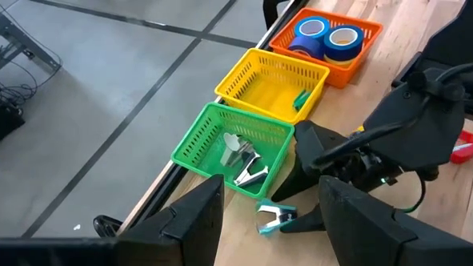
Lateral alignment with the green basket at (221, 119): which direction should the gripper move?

left

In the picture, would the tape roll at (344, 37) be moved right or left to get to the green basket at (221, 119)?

left

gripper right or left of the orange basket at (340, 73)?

left

